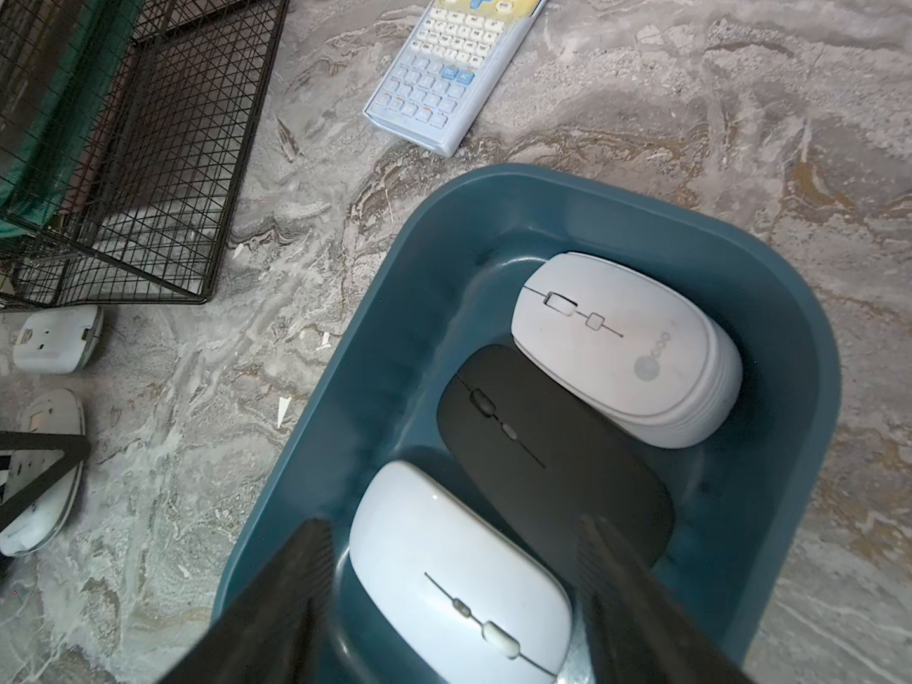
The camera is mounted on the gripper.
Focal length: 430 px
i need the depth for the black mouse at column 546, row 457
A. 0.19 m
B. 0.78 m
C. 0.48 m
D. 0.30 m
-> A
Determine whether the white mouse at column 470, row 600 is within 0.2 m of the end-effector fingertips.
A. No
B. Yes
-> B
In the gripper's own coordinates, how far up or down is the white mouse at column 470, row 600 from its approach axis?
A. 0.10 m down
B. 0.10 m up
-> A
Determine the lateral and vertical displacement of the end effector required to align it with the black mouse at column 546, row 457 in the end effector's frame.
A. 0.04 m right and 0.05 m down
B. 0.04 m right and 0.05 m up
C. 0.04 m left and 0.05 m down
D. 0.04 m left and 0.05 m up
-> A
